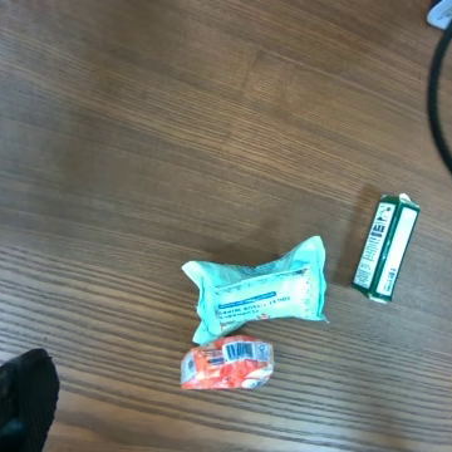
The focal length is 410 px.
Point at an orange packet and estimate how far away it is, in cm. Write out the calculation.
Location: (227, 364)
Opposite edges: (182, 362), (273, 362)
Span in the image = 273 − 182 = 91 px
Actual span ≈ 7.4 cm
Distance = focal length × actual span ÷ span in the image = 410 × 7.4 ÷ 91 = 33.3 cm
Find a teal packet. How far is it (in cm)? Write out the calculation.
Location: (275, 289)
Opposite edges: (199, 302), (323, 277)
Span in the image = √((323 − 199)² + (302 − 277)²) = 126 px
Actual span ≈ 10.6 cm
Distance = focal length × actual span ÷ span in the image = 410 × 10.6 ÷ 126 = 34.5 cm
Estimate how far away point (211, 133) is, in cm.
35.1
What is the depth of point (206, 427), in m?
0.38
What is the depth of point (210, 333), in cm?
34.3
